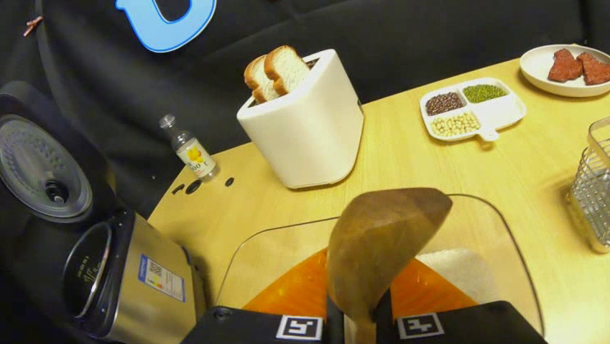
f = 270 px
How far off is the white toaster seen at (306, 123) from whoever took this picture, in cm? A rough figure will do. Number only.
32
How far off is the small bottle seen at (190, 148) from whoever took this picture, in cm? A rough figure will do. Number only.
58
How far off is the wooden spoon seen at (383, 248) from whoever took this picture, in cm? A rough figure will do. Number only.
8
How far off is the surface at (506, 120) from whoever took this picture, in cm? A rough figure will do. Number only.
28
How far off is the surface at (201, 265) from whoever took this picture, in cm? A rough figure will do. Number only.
40
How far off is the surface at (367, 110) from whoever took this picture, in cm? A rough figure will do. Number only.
52
